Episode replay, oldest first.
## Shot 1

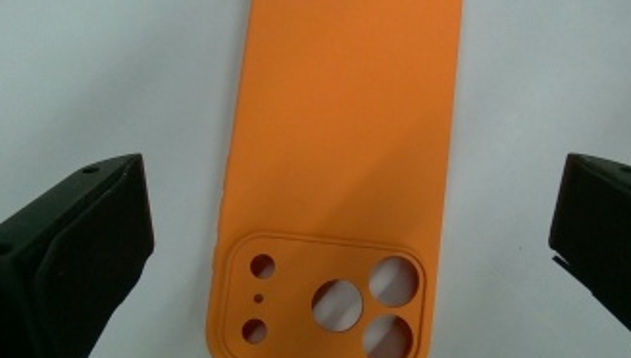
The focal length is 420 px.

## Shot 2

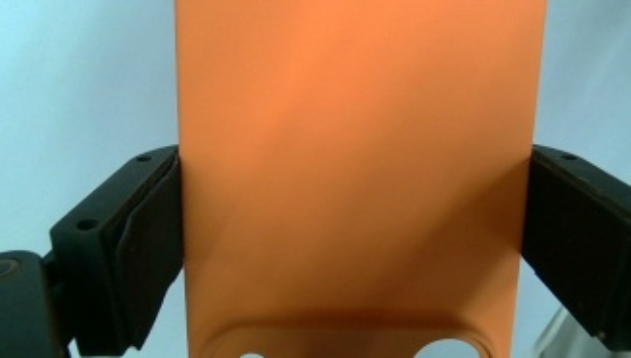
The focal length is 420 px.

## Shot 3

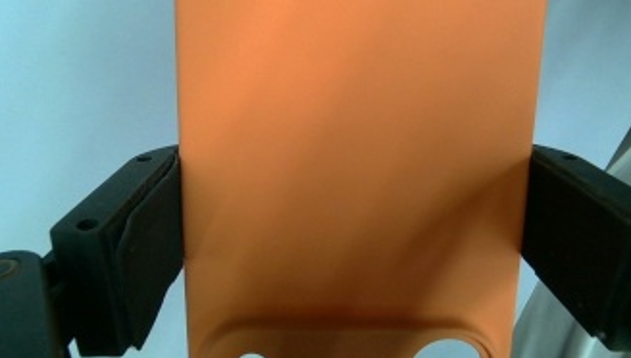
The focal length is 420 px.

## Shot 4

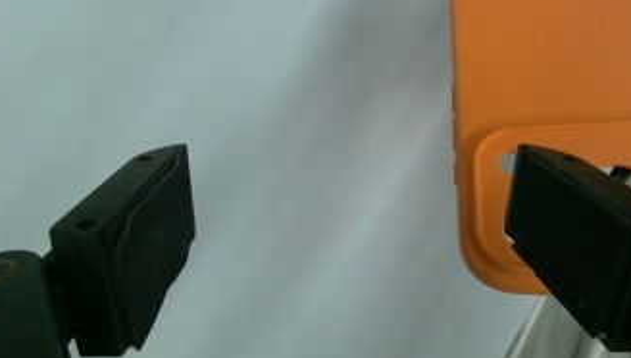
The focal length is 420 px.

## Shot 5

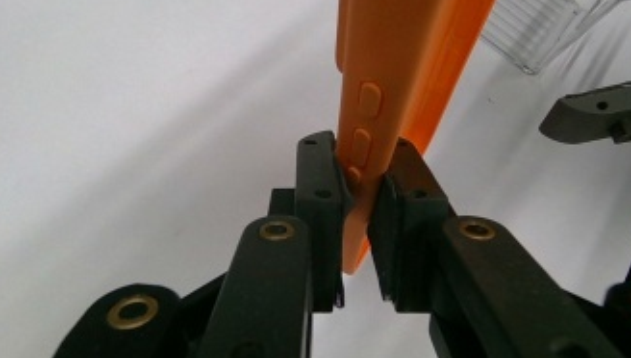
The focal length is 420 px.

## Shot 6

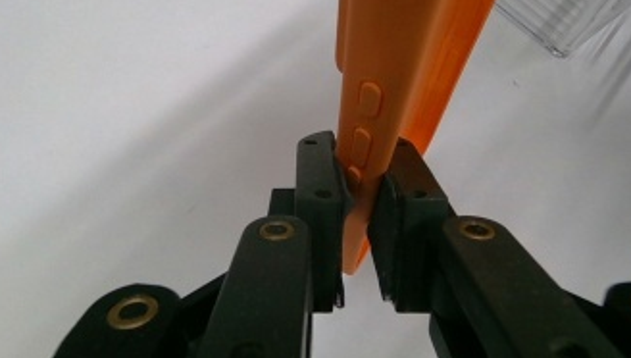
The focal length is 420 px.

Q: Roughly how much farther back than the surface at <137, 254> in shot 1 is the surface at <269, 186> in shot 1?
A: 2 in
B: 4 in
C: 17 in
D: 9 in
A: A: 2 in
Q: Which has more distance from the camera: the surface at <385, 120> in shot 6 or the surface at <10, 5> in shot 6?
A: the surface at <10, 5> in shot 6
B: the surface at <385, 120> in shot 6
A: A: the surface at <10, 5> in shot 6
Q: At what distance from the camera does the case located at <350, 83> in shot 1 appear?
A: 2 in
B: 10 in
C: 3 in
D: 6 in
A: D: 6 in
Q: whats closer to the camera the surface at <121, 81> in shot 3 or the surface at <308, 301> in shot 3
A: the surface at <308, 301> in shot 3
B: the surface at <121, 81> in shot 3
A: A: the surface at <308, 301> in shot 3
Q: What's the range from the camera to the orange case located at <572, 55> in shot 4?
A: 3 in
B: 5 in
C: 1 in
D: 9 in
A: B: 5 in
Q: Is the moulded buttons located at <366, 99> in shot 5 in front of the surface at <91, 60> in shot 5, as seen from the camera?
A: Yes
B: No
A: A: Yes
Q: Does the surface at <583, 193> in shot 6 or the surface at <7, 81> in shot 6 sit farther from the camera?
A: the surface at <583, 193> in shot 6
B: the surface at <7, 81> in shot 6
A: A: the surface at <583, 193> in shot 6
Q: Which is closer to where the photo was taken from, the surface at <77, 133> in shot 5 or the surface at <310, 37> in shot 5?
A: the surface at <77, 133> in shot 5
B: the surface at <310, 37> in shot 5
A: A: the surface at <77, 133> in shot 5
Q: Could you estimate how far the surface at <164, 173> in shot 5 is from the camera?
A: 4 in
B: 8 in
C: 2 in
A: B: 8 in
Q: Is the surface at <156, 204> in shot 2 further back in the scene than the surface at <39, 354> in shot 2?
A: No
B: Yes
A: B: Yes
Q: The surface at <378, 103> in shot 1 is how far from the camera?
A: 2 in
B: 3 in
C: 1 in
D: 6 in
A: D: 6 in
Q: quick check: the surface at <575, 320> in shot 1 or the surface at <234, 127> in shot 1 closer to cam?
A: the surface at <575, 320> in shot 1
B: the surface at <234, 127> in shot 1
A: B: the surface at <234, 127> in shot 1
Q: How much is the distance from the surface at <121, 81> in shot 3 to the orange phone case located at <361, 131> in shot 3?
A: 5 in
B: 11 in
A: A: 5 in
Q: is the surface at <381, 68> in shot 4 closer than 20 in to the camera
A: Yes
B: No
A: A: Yes
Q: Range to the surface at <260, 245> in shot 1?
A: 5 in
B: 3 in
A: A: 5 in
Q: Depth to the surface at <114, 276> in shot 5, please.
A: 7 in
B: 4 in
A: A: 7 in
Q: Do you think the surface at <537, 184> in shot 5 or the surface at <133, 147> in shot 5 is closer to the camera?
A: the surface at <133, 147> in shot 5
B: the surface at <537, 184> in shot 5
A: A: the surface at <133, 147> in shot 5
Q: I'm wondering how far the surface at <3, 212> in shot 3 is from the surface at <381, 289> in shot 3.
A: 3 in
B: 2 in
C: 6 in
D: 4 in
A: C: 6 in
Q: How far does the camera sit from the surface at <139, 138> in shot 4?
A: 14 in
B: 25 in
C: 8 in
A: C: 8 in
